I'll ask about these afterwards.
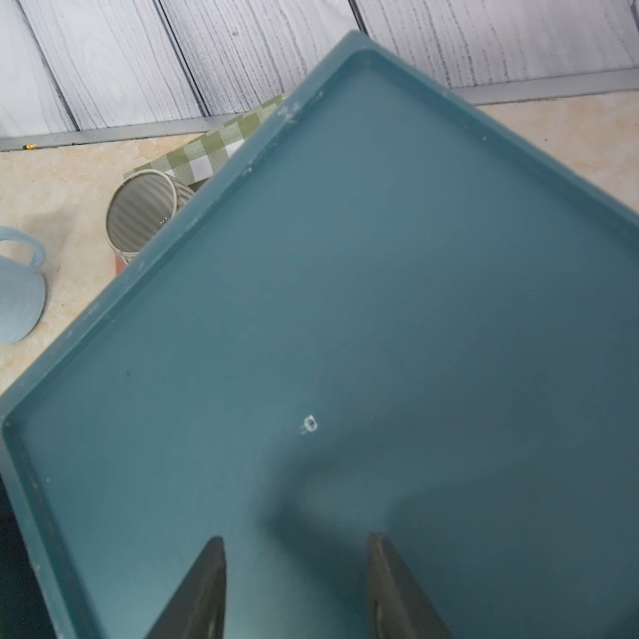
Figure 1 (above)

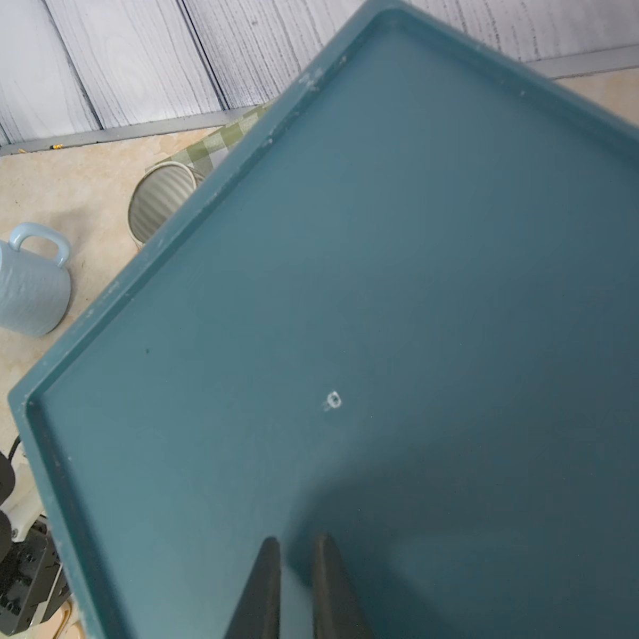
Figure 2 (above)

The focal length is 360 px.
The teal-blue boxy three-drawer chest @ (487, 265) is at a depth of 10.5cm.
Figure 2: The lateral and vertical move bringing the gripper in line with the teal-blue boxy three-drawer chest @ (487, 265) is 5.3cm right and 5.8cm up.
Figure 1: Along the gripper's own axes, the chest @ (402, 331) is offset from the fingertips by 3.1cm right, 3.9cm up and 3.8cm forward.
